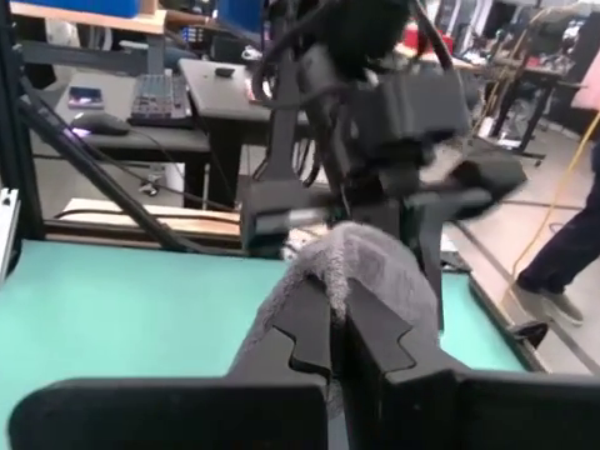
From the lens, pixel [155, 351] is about 51.4 cm away.
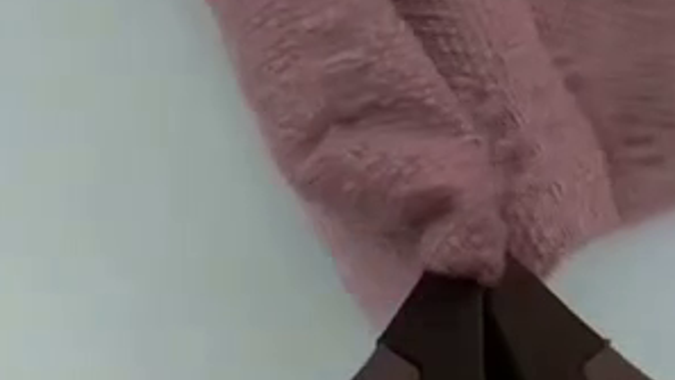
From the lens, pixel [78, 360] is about 19.2 cm away.
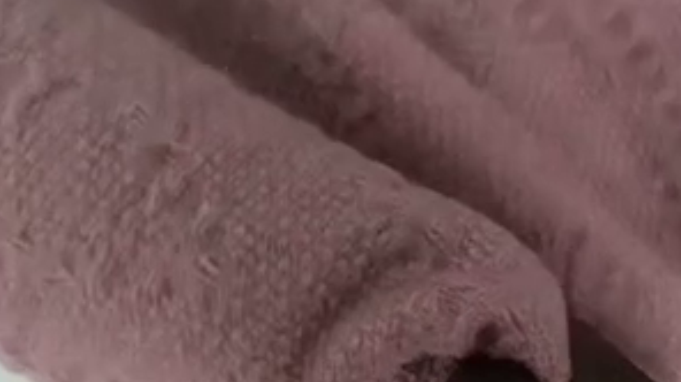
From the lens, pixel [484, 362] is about 8.5 cm away.
